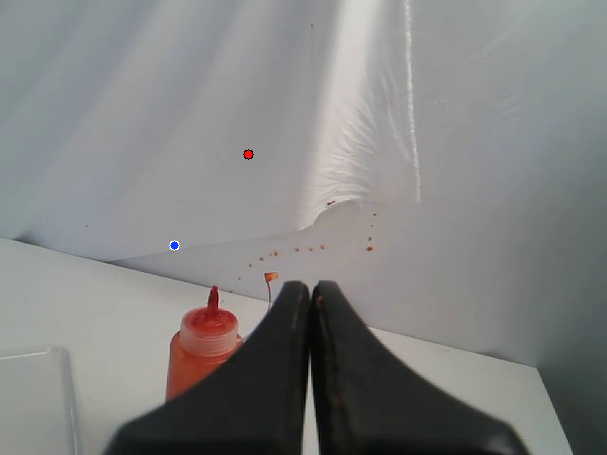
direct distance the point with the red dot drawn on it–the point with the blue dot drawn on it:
23.2cm
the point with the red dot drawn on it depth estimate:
75.3cm
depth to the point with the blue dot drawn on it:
84.9cm
